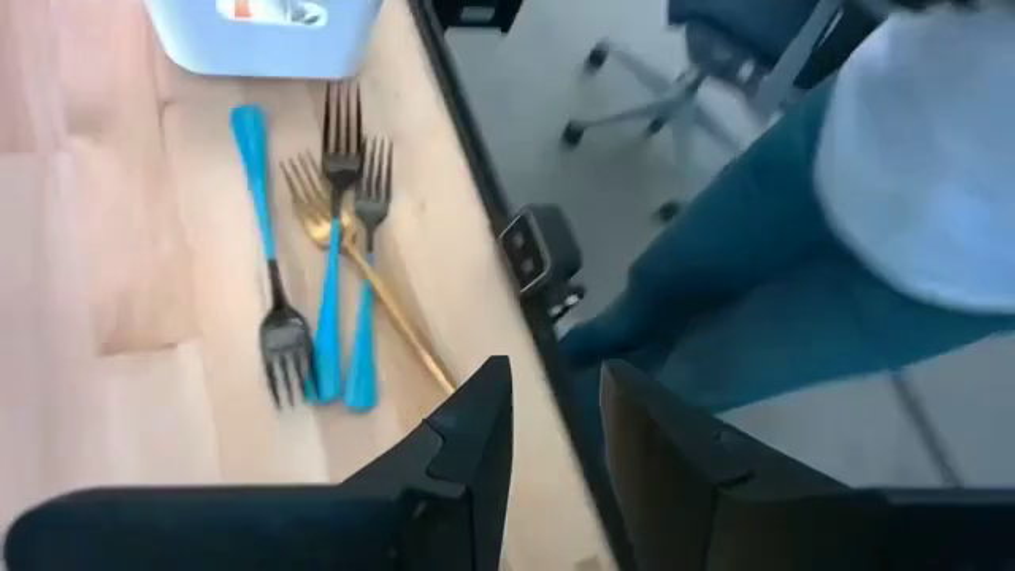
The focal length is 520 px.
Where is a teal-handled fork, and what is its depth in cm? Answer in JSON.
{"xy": [375, 183], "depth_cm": 34.1}
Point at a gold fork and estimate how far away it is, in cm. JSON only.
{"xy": [305, 180], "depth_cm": 32.6}
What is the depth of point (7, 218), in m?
0.260
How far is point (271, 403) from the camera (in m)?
0.271
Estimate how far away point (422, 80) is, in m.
0.393
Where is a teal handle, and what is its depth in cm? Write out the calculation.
Location: (360, 387)
Edges: (360, 300), (360, 411)
Size in the image = 411 - 300 = 111 px
Physical size: about 6.5 cm
Depth = focal length * physical size / size in the image = 520 * 6.5 / 111 = 30.5 cm
